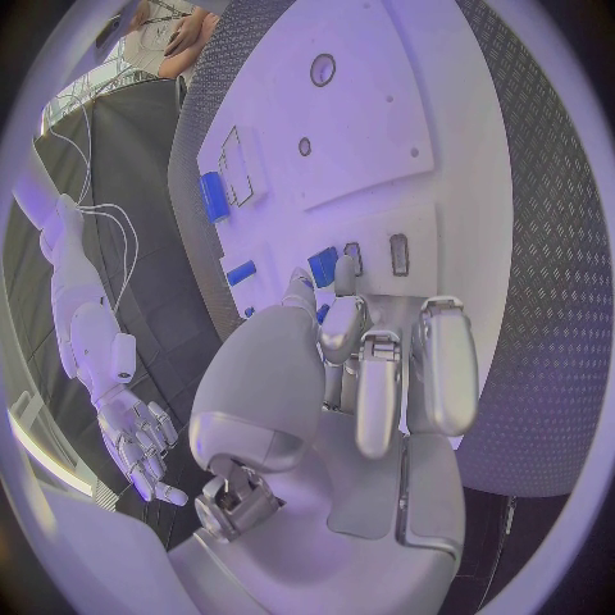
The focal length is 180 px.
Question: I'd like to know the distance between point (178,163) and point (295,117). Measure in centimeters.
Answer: 41.6

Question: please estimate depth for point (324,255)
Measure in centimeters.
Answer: 12.8

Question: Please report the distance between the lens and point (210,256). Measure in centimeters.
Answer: 36.5

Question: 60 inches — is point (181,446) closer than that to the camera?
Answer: Yes

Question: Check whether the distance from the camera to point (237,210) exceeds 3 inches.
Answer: Yes

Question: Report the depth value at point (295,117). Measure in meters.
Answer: 0.107

